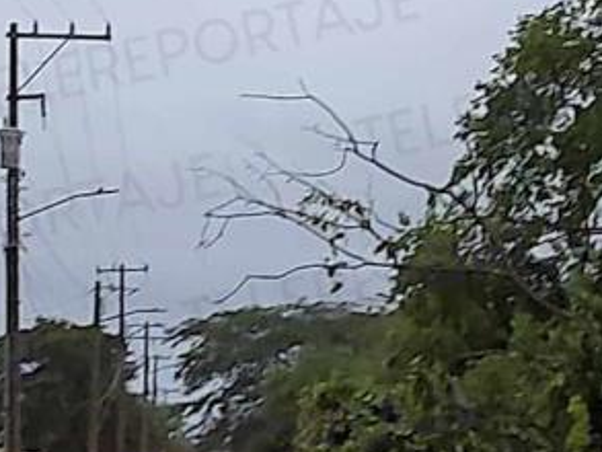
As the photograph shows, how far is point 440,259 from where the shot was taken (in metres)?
11.2

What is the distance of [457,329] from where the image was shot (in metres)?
12.4

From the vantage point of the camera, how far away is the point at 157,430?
194 ft

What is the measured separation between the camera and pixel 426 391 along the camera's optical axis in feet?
30.9

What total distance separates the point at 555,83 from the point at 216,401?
10890 millimetres

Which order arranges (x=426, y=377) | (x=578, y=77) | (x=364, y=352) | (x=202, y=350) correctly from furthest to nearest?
1. (x=202, y=350)
2. (x=364, y=352)
3. (x=578, y=77)
4. (x=426, y=377)

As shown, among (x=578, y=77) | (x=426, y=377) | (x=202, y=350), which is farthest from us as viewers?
(x=202, y=350)

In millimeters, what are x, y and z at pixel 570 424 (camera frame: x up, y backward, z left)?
(-762, -9040, -1034)

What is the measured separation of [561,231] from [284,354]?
27.8 ft

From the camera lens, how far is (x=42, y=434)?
2314 inches

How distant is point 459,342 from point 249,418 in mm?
10170

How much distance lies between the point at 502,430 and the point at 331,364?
7.18 m

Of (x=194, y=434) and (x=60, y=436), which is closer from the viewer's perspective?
(x=194, y=434)

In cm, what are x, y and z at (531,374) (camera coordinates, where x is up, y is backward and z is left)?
(-59, -938, -92)

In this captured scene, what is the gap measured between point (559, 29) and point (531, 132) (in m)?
0.68

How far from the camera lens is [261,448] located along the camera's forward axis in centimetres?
2064

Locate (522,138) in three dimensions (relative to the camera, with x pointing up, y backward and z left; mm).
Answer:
(503, -13532, -1278)

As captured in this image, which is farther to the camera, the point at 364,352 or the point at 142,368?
the point at 142,368

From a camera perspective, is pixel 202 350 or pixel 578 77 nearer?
pixel 578 77

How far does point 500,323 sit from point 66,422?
47.4 m

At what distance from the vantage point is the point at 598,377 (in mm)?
9162

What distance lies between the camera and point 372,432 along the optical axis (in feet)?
31.2

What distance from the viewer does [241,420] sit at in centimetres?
2301
